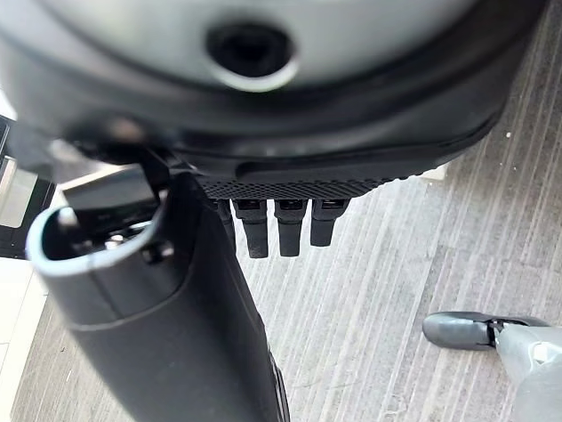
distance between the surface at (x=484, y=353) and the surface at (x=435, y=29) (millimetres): 623
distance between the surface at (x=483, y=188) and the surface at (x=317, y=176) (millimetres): 602
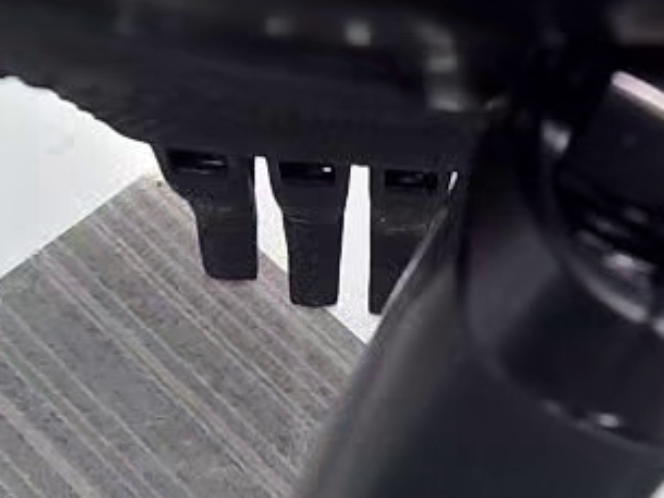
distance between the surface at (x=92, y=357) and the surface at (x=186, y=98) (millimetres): 642
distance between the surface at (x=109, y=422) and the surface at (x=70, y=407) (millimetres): 39
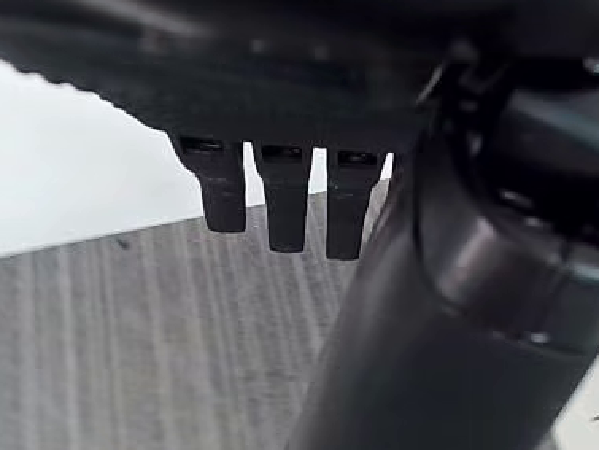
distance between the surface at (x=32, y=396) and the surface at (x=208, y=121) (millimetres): 693
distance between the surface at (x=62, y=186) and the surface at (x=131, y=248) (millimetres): 115
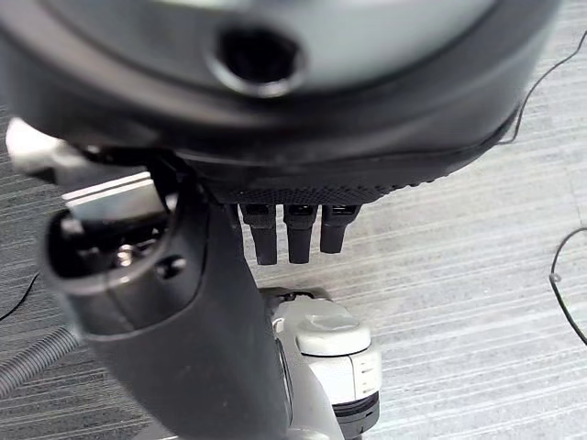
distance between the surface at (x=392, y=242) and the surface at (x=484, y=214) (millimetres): 202
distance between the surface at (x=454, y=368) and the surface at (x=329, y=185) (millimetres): 640
